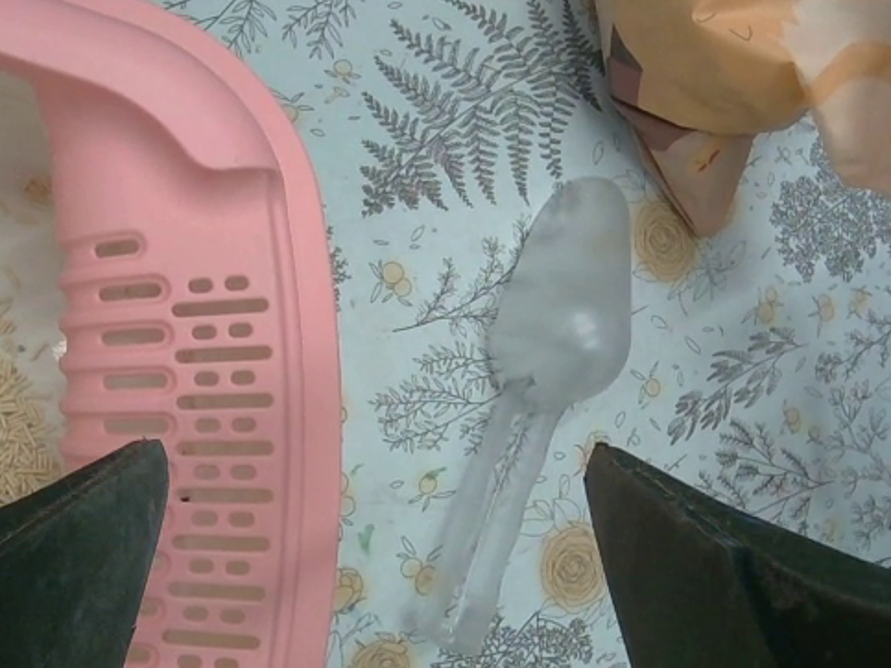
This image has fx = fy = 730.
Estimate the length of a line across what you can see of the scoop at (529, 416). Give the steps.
Physical size: about 23.3 cm
Endpoints: (442, 646), (617, 187)
Size in pixels = sqrt((617 - 442)^2 + (646 - 187)^2) = 491 px
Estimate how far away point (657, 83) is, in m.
0.312
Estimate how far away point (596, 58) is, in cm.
35.9
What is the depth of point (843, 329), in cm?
41.7
